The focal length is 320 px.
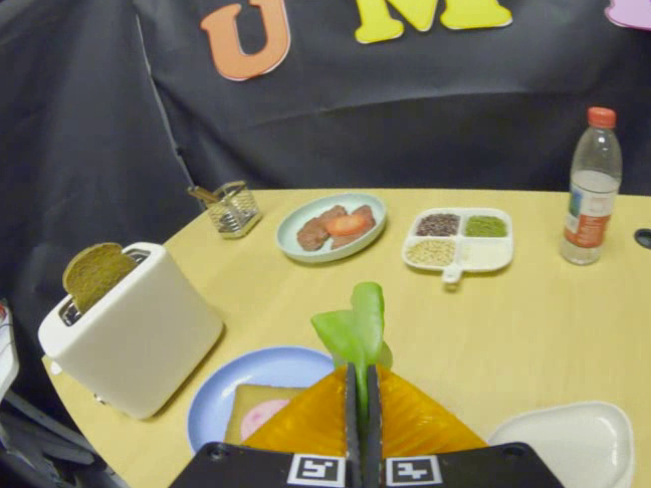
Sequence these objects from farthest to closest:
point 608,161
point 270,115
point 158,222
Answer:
point 158,222 → point 270,115 → point 608,161

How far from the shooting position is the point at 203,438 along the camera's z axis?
259 mm

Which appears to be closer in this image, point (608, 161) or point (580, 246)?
point (608, 161)

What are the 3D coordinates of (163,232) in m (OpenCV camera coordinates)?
(-0.581, -0.039, 1.045)

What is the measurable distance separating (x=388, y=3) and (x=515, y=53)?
307 mm

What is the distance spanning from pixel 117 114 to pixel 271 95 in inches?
22.08

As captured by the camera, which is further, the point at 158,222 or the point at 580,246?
the point at 158,222

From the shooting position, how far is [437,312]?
0.37 metres

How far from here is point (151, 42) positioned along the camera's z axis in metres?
0.77

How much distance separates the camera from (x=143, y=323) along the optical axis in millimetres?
315

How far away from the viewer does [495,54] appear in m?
0.47

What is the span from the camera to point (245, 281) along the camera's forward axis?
0.53 m

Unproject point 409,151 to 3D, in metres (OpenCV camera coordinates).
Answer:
(0.190, -0.248, 0.705)

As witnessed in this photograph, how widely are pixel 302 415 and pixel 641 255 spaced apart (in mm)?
497

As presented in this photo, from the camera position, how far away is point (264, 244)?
0.63 m

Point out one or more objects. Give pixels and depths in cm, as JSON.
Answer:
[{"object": "bread", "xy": [238, 412], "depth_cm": 28.0}, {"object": "blue plate", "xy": [247, 368], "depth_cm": 34.3}]

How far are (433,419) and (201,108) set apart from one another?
41.68 inches

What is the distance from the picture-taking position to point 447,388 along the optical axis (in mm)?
273
